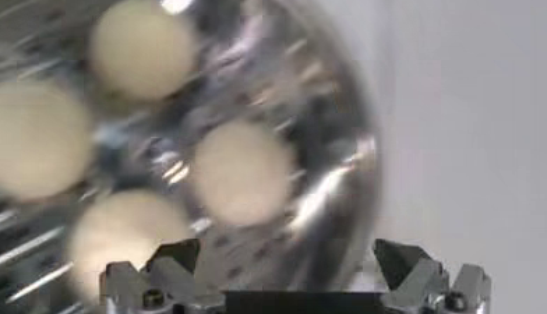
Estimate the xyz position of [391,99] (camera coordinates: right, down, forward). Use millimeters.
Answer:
(157, -77, 610)

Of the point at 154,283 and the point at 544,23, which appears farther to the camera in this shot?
the point at 544,23

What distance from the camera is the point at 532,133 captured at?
0.463 metres

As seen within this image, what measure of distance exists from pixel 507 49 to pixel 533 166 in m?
0.132

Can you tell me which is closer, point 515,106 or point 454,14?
point 515,106

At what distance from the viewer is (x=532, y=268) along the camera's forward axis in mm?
441

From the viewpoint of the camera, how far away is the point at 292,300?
166 millimetres

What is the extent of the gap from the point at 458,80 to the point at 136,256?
1.400 feet

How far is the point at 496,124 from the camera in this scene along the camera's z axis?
0.486m

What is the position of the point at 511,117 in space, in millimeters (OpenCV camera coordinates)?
(248, -41, 476)

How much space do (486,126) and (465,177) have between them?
0.060 m

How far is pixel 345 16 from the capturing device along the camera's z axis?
2.038 feet

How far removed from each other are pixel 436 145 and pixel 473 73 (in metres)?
0.095

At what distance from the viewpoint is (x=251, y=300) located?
165 millimetres

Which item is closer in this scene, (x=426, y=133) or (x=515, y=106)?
(x=515, y=106)

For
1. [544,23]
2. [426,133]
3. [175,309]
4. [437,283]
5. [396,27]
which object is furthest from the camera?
[396,27]

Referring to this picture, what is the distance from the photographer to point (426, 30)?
620 millimetres

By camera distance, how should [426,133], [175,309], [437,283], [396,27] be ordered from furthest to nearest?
[396,27] > [426,133] > [437,283] > [175,309]

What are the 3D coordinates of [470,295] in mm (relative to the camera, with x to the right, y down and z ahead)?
(68, 47, 158)

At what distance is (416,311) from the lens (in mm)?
153

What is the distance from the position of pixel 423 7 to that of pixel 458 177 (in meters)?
0.263

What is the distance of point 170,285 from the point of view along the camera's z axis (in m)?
0.162

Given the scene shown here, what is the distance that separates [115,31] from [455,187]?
15.08 inches
